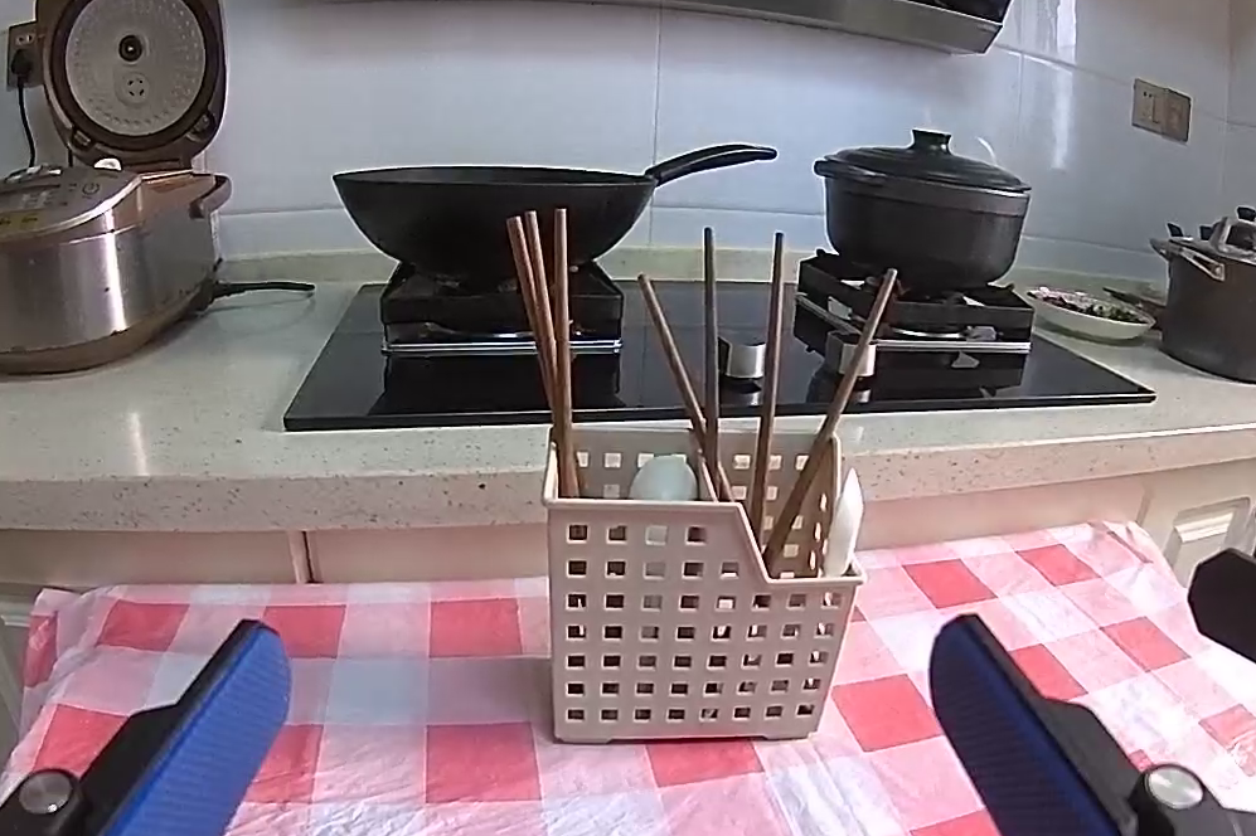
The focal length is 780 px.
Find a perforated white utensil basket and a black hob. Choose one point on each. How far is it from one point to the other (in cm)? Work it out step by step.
Perforated white utensil basket: at (673, 628), depth ~ 35.1 cm
Black hob: at (350, 384), depth ~ 58.4 cm
Offset across the image ~ 26.1 cm
Depth offset = 58.4 - 35.1 = 23.3 cm
Straight-line distance = sqrt(offset across the image**2 + depth offset**2) = sqrt(26.1**2 + 23.3**2) = 35.0 cm
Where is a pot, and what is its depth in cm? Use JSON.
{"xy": [931, 214], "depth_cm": 70.5}
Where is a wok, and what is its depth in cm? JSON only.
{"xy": [441, 219], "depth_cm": 61.8}
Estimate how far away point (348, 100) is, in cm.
91.1
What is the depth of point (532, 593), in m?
0.508
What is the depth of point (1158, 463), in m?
0.587
